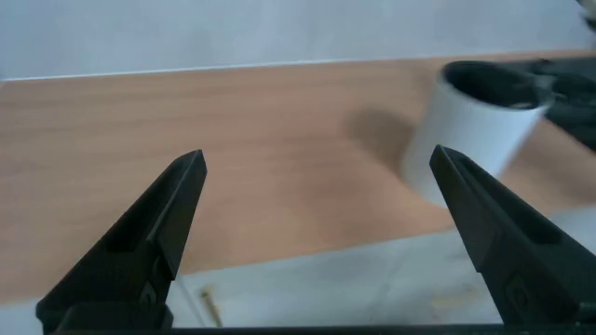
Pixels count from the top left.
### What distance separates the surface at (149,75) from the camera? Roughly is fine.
0.72 metres

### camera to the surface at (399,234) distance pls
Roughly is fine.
0.46 metres

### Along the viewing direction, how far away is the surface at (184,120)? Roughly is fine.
0.61 metres

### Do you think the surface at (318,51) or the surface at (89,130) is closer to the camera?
The surface at (89,130)

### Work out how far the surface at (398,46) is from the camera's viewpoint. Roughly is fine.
0.89 metres

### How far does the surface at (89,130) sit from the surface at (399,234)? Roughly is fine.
0.60 metres

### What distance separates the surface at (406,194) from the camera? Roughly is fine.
0.51 metres

